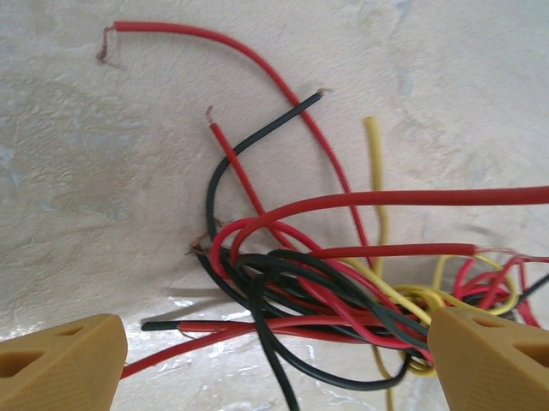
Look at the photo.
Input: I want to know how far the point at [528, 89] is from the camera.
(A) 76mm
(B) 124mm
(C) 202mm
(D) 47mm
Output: (C)
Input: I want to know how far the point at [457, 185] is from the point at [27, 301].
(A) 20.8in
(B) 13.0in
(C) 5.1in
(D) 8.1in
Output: (D)
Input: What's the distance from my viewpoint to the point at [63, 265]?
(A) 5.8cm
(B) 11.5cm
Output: (B)
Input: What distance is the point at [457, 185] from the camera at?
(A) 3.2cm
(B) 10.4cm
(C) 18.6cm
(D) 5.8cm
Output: (C)
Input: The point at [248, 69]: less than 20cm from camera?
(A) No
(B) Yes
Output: (B)
